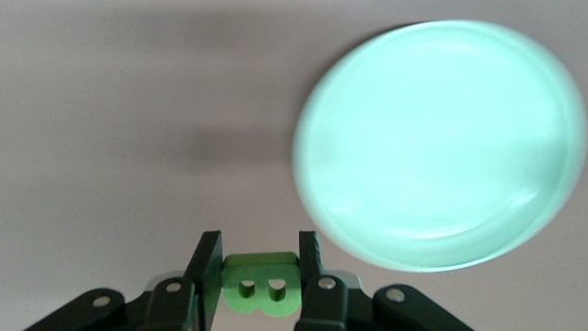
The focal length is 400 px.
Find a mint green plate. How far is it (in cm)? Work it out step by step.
Position in the image: (439, 138)
Edge pixels: (294, 173), (584, 118)
Span in the image = sqrt((584 - 294)**2 + (173 - 118)**2) = 295 px
True span ~ 21.7 cm
Depth = focal length * true span / span in the image = 400 * 21.7 / 295 = 29.4 cm
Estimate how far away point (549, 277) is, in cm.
33.5
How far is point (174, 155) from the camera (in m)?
0.327
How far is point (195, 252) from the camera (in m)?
0.141
